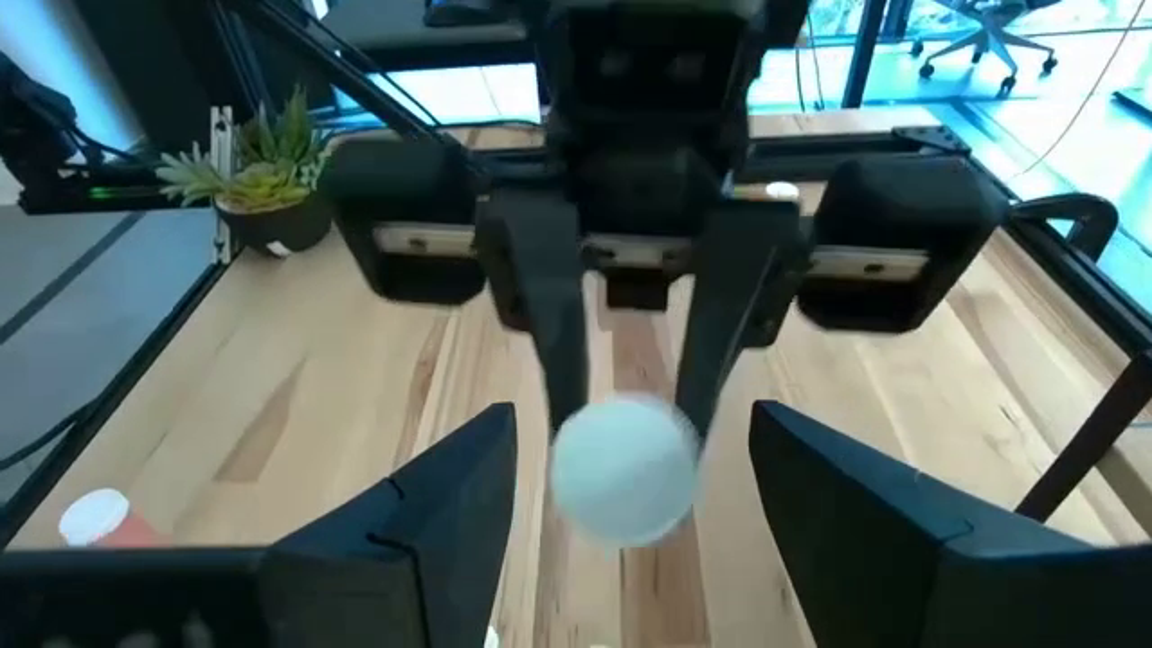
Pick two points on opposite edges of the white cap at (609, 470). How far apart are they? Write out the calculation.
True span ≈ 2.5 cm
Opposite edges: (551, 470), (697, 470)
Span in pixels = 697 − 551 = 146 px
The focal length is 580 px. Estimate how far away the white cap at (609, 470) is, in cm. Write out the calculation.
Distance from the camera = focal length × true span ÷ span in pixels = 580 × 2.5 ÷ 146 = 9.9 cm
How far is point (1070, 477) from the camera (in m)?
0.200
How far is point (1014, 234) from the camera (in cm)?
51.7
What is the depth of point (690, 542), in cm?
32.0
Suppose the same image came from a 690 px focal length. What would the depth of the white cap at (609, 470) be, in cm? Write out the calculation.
Distance from the camera = focal length × true span ÷ span in pixels = 690 × 2.5 ÷ 146 = 11.8 cm
